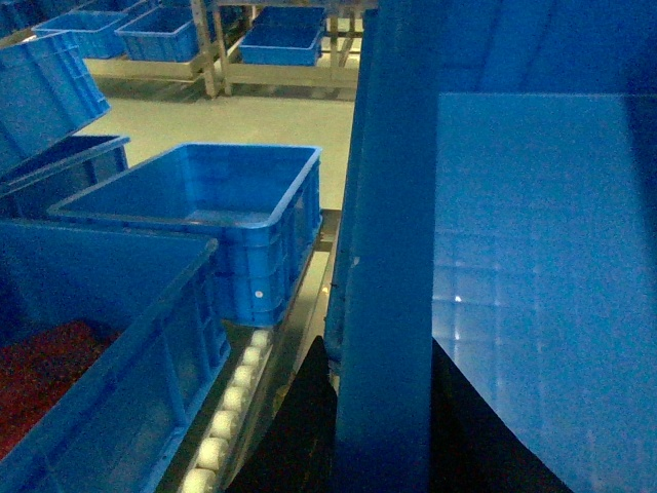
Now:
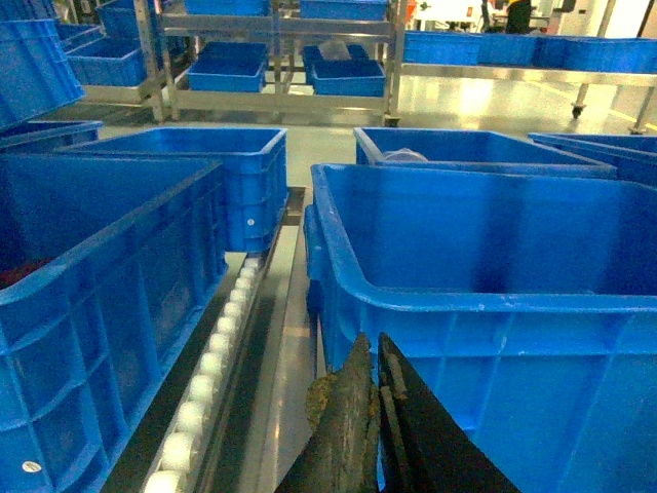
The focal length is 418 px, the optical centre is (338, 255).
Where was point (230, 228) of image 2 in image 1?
[236, 297]
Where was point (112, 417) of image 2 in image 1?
out of view
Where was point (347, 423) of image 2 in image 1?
on the gripper
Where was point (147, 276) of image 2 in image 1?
[80, 470]
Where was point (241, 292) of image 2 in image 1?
[238, 391]
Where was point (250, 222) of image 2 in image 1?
[259, 294]
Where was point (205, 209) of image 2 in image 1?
[192, 310]
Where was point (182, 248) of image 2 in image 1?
[149, 385]
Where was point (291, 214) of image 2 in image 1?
[324, 239]
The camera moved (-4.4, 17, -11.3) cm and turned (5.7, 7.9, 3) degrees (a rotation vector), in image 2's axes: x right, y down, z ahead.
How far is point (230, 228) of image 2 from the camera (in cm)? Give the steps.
Same point in image 1: (236, 297)
Lens distortion: small
Without the rotation = (236, 297) rotated by (-5.7, -7.9, -3) degrees = (174, 350)
Parallax in y = 350 − 228 = 122 px
Pixels from centre = 350 − 255 = 95 px
Depth = (focal length × move down − pixels from centre × move ahead) ÷ parallax = (418 × 17 − 95 × (-11.3)) ÷ 122 = (7106 − (-1073.5)) ÷ 122 = 8179.5 ÷ 122 = 67.0 cm
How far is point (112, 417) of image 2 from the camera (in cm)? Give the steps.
Same point in image 1: out of view, so can't triangulate
Depth ≈ 30.3 cm
